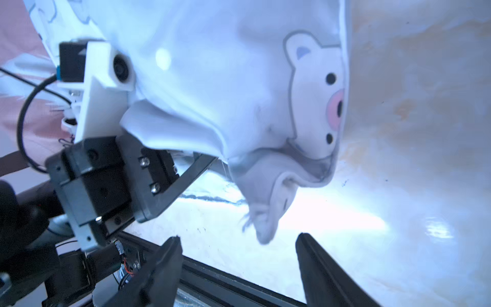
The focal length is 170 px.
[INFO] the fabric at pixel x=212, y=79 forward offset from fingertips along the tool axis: 2.0 in.
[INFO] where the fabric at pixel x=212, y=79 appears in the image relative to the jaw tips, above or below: Above.
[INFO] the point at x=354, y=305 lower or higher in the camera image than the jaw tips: Lower.
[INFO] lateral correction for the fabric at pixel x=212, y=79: Left.
